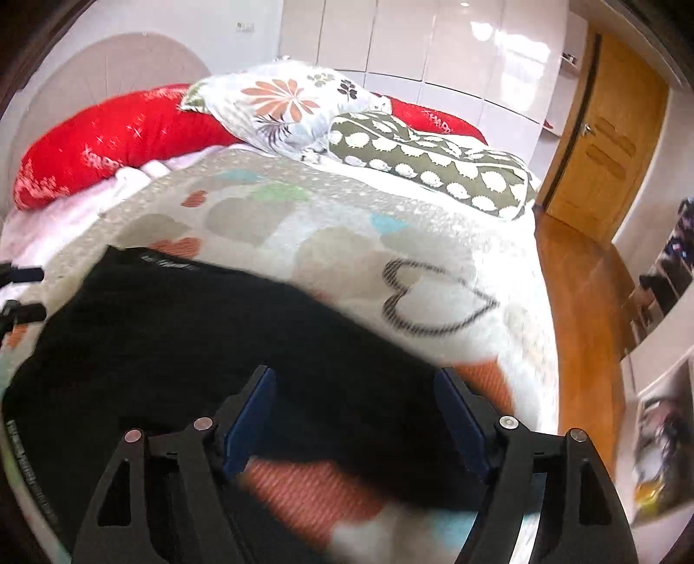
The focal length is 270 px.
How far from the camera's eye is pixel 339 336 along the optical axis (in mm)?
194

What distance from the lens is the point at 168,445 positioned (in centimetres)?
5.9

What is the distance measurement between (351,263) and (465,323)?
0.13 metres

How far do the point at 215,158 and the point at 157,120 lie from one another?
0.25m

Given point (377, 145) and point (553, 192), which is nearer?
point (377, 145)

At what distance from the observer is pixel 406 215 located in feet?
1.23

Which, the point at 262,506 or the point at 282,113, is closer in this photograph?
the point at 262,506

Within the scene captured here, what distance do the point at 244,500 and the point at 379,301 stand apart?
0.653ft

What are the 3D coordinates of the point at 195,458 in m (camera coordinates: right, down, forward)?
(-0.043, 0.043, 0.054)

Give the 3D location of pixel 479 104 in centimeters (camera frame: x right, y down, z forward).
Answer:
(83.2, -128.5, 127.1)

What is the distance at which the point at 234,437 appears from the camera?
6.9cm

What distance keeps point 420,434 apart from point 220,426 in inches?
5.09

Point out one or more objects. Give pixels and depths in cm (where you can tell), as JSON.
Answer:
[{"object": "green patterned pillow", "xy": [433, 160], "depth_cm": 40.6}, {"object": "floral pillow", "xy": [286, 108], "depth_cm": 47.6}, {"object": "wooden door", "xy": [607, 143]}, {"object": "red bolster", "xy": [113, 139]}]

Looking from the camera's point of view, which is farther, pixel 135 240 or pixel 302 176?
pixel 302 176

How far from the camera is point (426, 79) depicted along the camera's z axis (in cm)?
129.2

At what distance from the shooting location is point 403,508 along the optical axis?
132mm

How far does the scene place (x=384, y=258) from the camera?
29.1 centimetres

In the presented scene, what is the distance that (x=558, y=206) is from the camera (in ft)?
5.94
